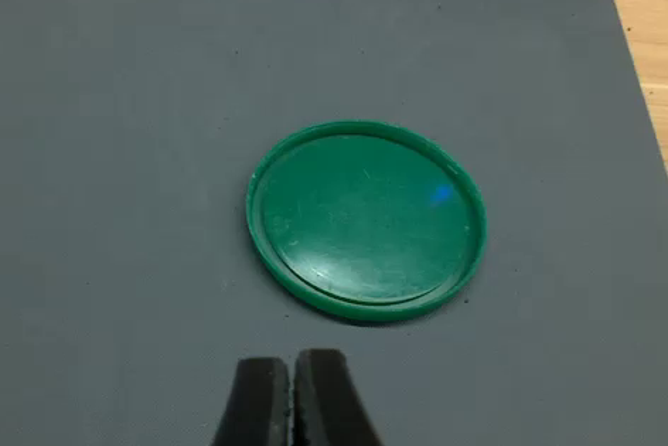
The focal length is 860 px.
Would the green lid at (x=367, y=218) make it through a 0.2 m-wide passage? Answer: Yes
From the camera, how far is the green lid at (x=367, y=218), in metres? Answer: 0.320 m
